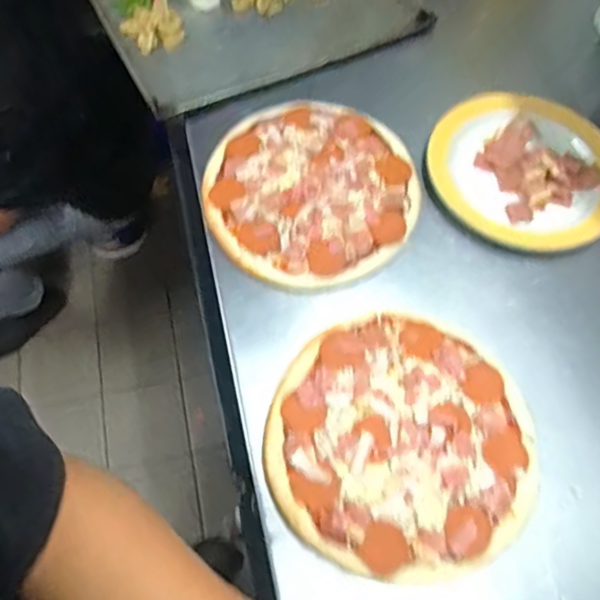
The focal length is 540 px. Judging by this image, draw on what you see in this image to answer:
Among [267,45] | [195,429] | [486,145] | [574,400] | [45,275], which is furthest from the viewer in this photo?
[195,429]

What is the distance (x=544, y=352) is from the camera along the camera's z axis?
610 mm

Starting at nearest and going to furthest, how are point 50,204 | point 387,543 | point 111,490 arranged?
point 111,490, point 387,543, point 50,204

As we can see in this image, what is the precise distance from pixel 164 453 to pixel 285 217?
1047mm

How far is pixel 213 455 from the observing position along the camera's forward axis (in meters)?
1.458

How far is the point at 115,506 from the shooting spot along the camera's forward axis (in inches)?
12.53

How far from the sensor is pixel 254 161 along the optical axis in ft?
2.217

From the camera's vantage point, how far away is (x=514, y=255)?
25.39 inches

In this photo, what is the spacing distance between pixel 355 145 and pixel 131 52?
379mm

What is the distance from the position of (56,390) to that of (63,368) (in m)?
0.065

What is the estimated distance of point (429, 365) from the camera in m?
0.558

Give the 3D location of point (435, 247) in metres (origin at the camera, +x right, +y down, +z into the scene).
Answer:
(0.162, -0.063, 0.651)

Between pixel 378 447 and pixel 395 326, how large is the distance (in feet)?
0.429

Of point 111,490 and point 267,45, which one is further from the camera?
point 267,45

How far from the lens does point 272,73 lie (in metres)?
0.773

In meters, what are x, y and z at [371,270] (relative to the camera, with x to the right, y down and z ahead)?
(0.085, -0.035, 0.641)

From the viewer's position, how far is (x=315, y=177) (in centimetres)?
66.6

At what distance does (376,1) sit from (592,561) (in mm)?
805

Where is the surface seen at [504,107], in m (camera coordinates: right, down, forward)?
(0.283, -0.266, 0.753)

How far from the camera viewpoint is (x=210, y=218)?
648 mm

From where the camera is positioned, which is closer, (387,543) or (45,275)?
(387,543)

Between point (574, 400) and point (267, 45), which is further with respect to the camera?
point (267, 45)

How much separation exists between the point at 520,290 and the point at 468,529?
0.280m
